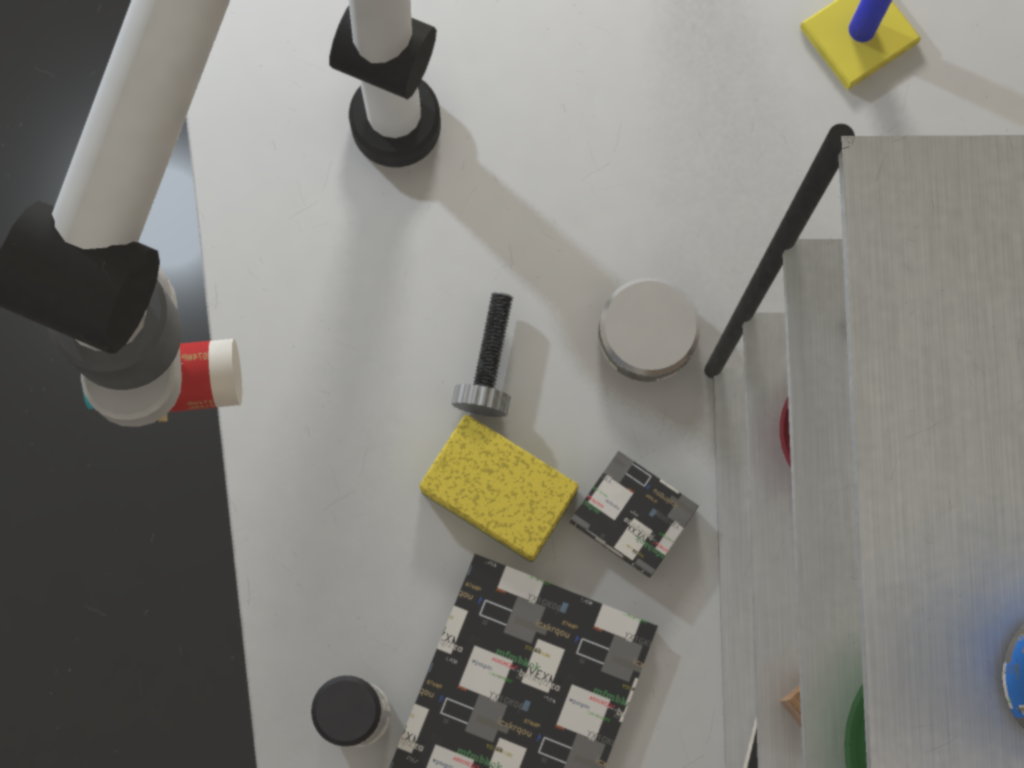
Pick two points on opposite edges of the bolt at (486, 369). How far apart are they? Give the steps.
Physical size ≈ 10.7 cm
Endpoints: (478, 414), (502, 292)
Apparent size = √((502 - 478)² + (414 - 292)²) = 124 px
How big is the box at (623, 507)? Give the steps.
Physical size ≈ 8.2 cm
Endpoints: (593, 486), (674, 542)
Apparent size = √((674 - 593)² + (542 - 486)²) = 98 px
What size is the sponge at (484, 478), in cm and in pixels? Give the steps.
Physical size ≈ 11.3 cm
Endpoints: (441, 451), (556, 524)
Apparent size = √((556 - 441)² + (524 - 451)²) = 136 px
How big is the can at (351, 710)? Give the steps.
Physical size ≈ 5.3 cm
Endpoints: (351, 675), (351, 746)
Apparent size = 746 - 675 = 71 px
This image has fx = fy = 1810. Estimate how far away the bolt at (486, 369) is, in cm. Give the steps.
Distance = focal length × physical size / apparent size = 1810 × 10.7 / 124 = 156.2 cm
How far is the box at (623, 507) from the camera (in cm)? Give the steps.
Distance = focal length × physical size / apparent size = 1810 × 8.2 / 98 = 151.4 cm
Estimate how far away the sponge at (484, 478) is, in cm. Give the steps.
Distance = focal length × physical size / apparent size = 1810 × 11.3 / 136 = 150.4 cm
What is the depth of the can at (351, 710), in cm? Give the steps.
Distance = focal length × physical size / apparent size = 1810 × 5.3 / 71 = 135.1 cm
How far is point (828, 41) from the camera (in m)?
1.595
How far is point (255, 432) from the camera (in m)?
1.538
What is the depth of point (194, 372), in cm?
116.7
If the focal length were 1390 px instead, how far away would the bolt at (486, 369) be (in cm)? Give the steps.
Distance = focal length × physical size / apparent size = 1390 × 10.7 / 124 = 119.9 cm
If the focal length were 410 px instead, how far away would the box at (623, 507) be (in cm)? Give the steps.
Distance = focal length × physical size / apparent size = 410 × 8.2 / 98 = 34.3 cm
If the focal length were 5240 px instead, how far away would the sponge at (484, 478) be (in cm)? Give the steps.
Distance = focal length × physical size / apparent size = 5240 × 11.3 / 136 = 435.4 cm
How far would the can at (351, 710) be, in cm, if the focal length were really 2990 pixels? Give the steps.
Distance = focal length × physical size / apparent size = 2990 × 5.3 / 71 = 223.2 cm
